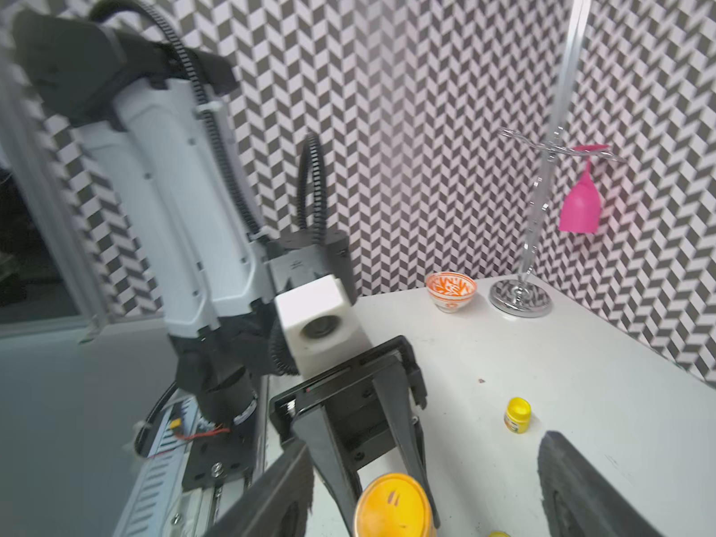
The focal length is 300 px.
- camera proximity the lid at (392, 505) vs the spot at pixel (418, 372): The lid at (392, 505).
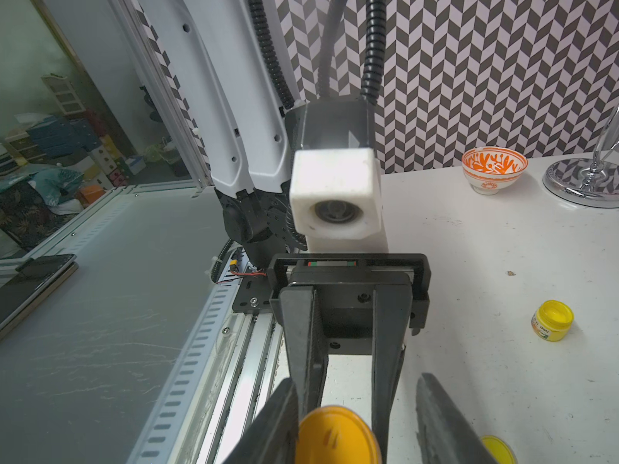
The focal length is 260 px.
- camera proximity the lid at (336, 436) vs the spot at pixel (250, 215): The lid at (336, 436).
